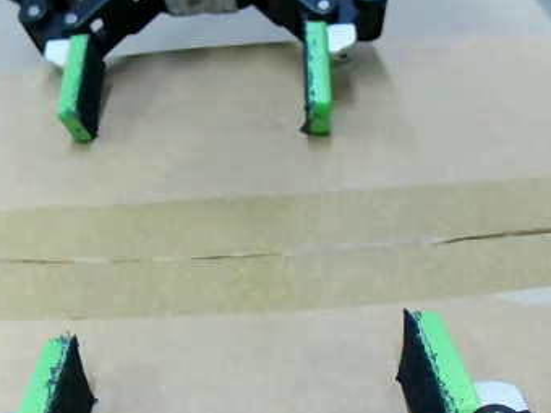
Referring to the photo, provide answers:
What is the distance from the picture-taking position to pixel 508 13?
495 mm

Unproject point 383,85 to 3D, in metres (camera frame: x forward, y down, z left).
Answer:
(0.244, -0.051, -0.046)

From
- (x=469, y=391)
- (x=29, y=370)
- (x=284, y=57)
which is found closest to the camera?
(x=469, y=391)

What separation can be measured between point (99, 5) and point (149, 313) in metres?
0.129

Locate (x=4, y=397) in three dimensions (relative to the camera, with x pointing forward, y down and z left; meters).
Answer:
(0.150, 0.055, 0.076)

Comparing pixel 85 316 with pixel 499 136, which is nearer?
pixel 85 316

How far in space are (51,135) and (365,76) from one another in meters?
0.135

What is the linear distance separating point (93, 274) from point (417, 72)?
161mm

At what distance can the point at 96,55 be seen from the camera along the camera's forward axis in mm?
230

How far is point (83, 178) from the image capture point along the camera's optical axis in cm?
21.1

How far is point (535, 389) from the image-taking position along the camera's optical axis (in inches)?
5.76

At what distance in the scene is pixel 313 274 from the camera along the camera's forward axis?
0.593 feet

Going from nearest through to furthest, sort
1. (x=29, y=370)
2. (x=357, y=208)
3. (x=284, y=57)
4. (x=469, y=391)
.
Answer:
(x=469, y=391), (x=29, y=370), (x=357, y=208), (x=284, y=57)

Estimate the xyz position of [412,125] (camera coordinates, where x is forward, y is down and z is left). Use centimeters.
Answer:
(22.7, -3.2, -5.4)

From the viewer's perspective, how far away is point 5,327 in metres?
0.167

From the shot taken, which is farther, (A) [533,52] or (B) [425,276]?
(A) [533,52]

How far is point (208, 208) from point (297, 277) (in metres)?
0.042

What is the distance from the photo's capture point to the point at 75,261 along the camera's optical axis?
185 millimetres

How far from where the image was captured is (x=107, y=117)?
23.5 cm

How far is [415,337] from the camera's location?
0.432ft

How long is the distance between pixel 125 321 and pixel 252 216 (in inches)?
2.18

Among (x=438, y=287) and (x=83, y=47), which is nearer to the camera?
(x=438, y=287)

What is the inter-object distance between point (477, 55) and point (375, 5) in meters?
0.069
